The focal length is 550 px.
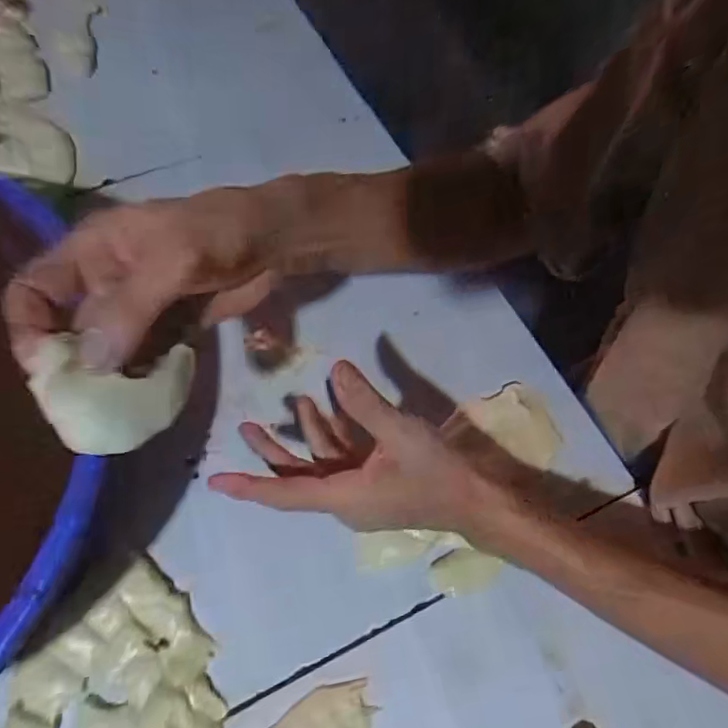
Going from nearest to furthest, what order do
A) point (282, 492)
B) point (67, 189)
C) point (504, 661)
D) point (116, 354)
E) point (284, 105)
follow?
1. point (116, 354)
2. point (282, 492)
3. point (504, 661)
4. point (67, 189)
5. point (284, 105)

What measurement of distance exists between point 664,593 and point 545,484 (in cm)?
14.9

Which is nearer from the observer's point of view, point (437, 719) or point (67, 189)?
point (437, 719)

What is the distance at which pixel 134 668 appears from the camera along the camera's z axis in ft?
1.224

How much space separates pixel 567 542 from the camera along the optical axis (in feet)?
1.039

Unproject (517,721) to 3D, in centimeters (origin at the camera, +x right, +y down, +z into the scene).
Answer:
(10.7, 24.9, 38.5)

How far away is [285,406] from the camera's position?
474 millimetres

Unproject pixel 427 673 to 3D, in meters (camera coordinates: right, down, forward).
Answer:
(0.046, 0.221, 0.395)

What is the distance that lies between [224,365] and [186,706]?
0.804 ft

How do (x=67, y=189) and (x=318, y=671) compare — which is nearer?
(x=318, y=671)

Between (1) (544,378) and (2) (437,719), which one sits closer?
(2) (437,719)

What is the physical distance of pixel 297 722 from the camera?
36.9 centimetres

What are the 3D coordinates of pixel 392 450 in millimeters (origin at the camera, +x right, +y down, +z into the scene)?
(17, 50, 319)

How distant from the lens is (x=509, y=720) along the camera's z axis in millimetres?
385

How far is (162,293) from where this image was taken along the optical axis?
0.233 metres

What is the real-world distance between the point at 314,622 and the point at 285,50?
66.9cm

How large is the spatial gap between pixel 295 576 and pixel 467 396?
0.202 m

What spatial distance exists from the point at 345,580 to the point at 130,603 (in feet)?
0.504

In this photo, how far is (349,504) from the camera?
31.6 cm

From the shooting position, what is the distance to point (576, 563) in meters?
0.314

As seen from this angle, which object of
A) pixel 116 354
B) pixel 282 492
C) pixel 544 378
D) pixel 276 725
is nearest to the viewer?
pixel 116 354

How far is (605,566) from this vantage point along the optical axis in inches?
12.23

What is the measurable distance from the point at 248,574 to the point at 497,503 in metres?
0.207
